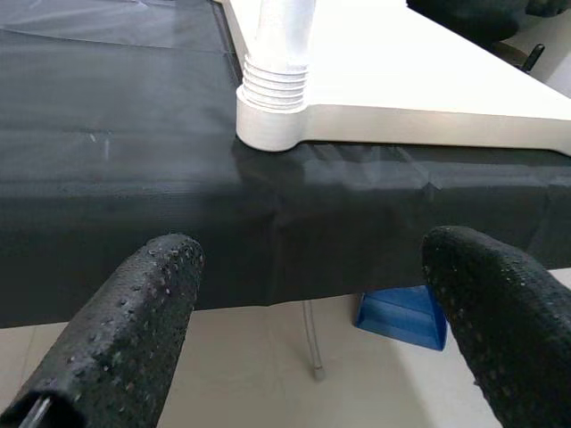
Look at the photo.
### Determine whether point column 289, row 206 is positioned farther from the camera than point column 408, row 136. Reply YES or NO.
NO

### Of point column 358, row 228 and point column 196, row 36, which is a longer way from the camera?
point column 196, row 36

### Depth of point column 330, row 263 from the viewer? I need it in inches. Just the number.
10.6

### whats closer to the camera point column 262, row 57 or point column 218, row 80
point column 262, row 57

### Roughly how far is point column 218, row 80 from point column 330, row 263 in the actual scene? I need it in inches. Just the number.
8.1

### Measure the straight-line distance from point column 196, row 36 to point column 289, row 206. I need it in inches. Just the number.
11.7

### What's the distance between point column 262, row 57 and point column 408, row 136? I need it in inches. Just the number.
5.8

